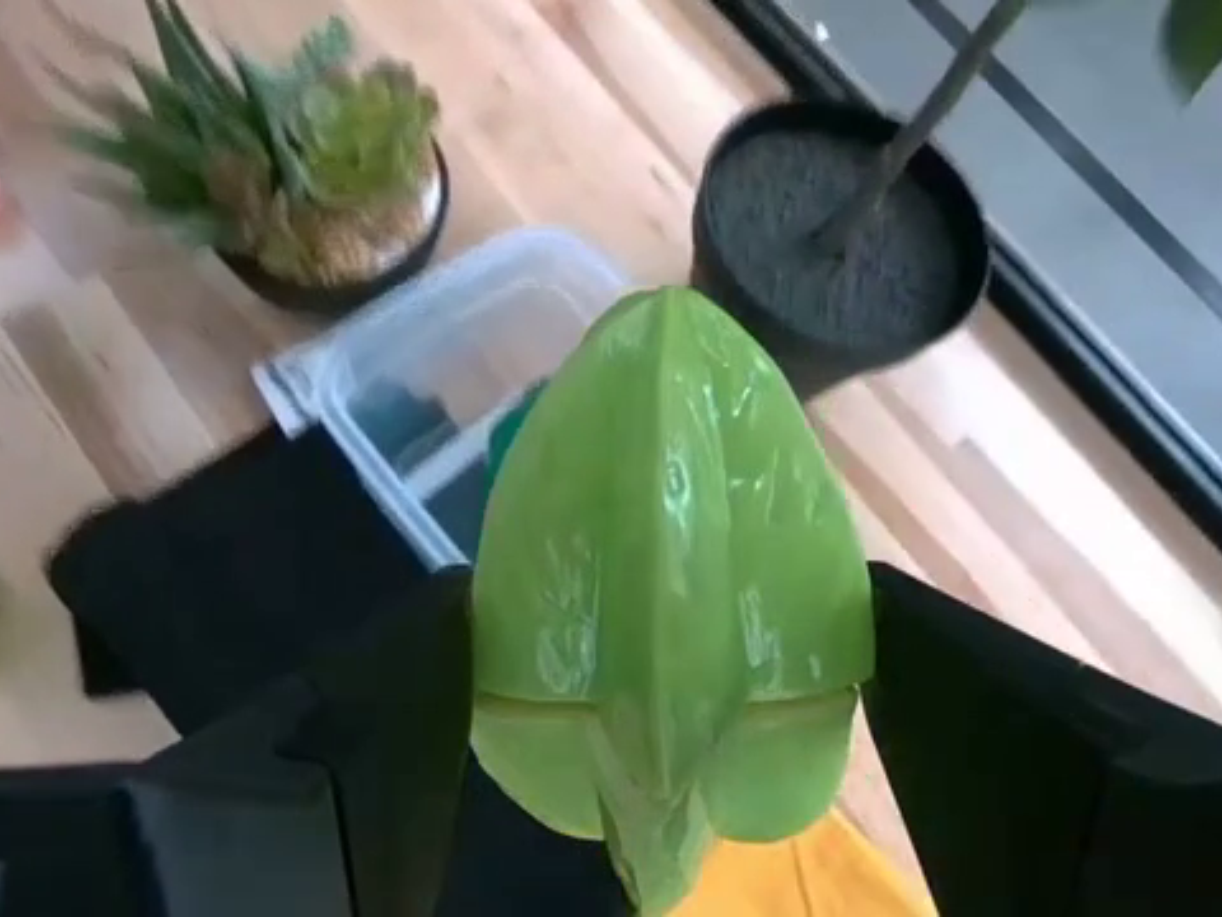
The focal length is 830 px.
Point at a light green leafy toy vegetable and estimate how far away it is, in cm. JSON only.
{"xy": [663, 546], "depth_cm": 8.6}
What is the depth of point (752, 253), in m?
0.330
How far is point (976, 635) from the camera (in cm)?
8.1
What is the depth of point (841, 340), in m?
0.322
